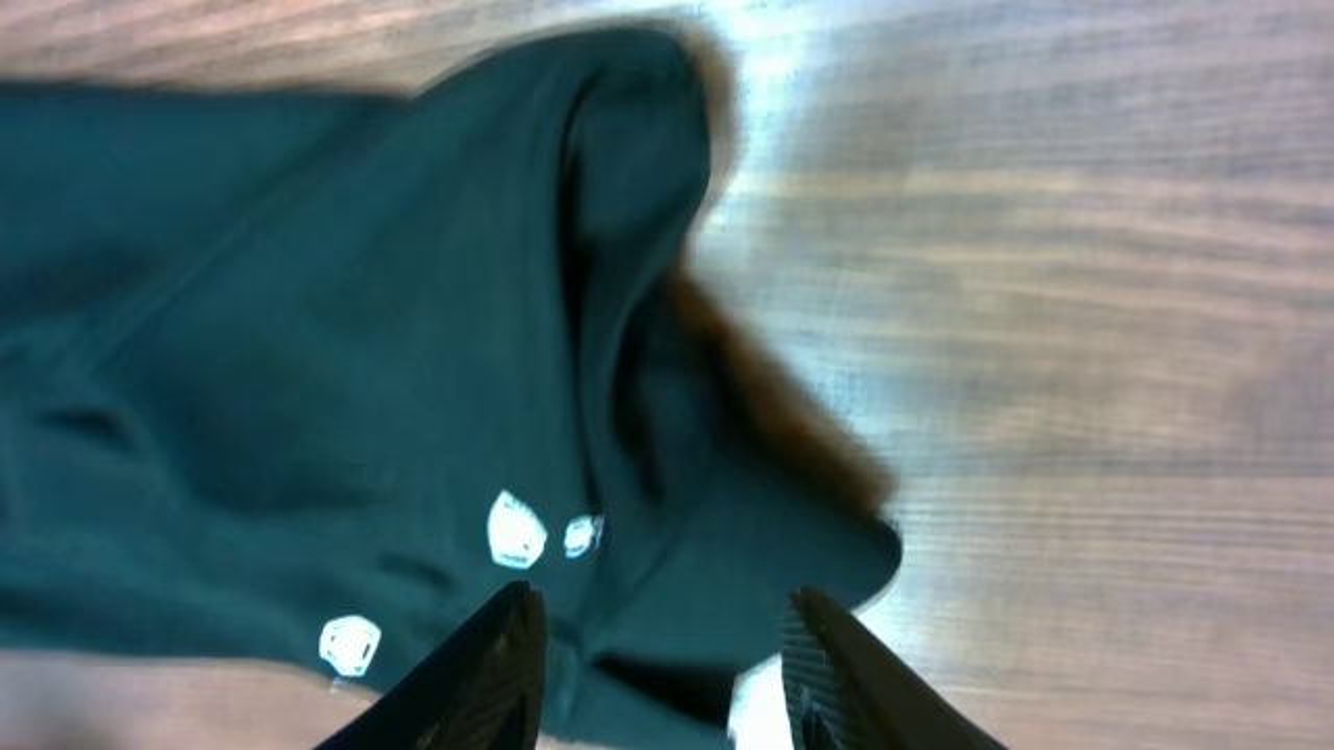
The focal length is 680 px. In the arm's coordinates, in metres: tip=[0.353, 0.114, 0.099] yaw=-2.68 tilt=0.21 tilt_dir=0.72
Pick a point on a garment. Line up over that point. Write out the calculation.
Garment: at (355, 361)
Where the gripper would land: (739, 324)
Error right in the picture ~ -0.115 m
Error up in the picture ~ -0.019 m
Picture right, in the arm's axes = (cos(yaw), sin(yaw)) = (cos(-2.68), sin(-2.68)) = (-0.895, -0.445)
Picture up, in the arm's axes = (-sin(yaw), cos(yaw)) = (0.445, -0.895)
Move = error right * picture right + error up * picture up = -0.115 * (-0.895, -0.445) + (-0.019) * (0.445, -0.895) = (0.094, 0.068) m
New position = tip + move = (0.353, 0.114) + (0.094, 0.068) = (0.447, 0.182) m
Distance to move = sqrt(0.094**2 + 0.068**2) = 0.116 m
Already lined up (within 0.02 m)? 0.116 >= 0.02, so no
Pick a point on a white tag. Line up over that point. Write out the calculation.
White tag: at (515, 532)
Where the gripper would land: (739, 324)
Error right in the picture ~ -0.063 m
Error up in the picture ~ -0.067 m
Picture right, in the arm's axes = (cos(yaw), sin(yaw)) = (cos(-2.68), sin(-2.68)) = (-0.895, -0.445)
Picture up, in the arm's axes = (-sin(yaw), cos(yaw)) = (0.445, -0.895)
Move = error right * picture right + error up * picture up = -0.063 * (-0.895, -0.445) + (-0.067) * (0.445, -0.895) = (0.027, 0.088) m
New position = tip + move = (0.353, 0.114) + (0.027, 0.088) = (0.380, 0.202) m
Distance to move = sqrt(0.027**2 + 0.088**2) = 0.092 m
Already lined up (within 0.02 m)? 0.092 >= 0.02, so no
